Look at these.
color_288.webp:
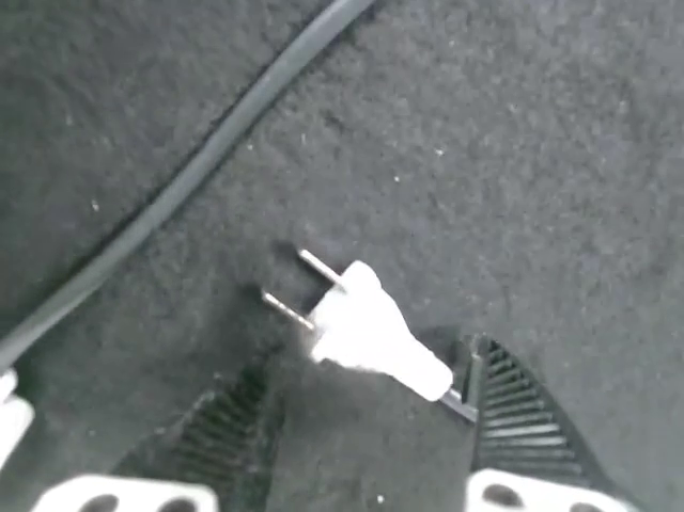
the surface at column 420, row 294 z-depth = 12.2 cm.
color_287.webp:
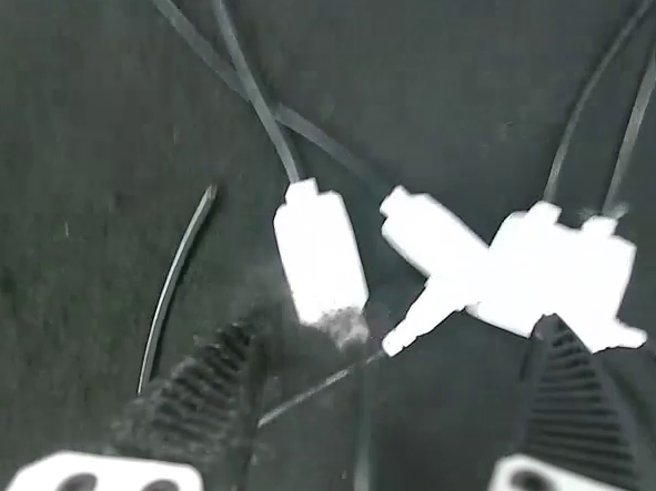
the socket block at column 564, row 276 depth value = 21.6 cm.
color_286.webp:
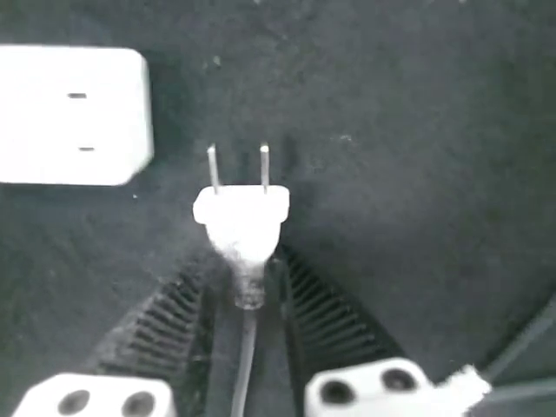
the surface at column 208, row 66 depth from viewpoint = 10.2 cm.
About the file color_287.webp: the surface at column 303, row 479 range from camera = 23.9 cm.
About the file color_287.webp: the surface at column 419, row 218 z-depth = 21.4 cm.
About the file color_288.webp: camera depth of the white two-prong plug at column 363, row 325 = 11.8 cm.
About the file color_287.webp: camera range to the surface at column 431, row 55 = 21.5 cm.
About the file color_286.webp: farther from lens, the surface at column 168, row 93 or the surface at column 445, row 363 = The surface at column 445, row 363.
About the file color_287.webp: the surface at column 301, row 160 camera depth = 21.7 cm.
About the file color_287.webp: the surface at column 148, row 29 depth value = 20.2 cm.
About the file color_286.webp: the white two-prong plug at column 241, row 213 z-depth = 10.5 cm.
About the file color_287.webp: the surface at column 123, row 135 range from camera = 20.8 cm.
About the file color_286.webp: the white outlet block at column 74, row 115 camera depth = 9.2 cm.
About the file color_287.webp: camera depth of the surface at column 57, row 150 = 20.6 cm.
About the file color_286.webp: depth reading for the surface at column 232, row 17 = 9.7 cm.
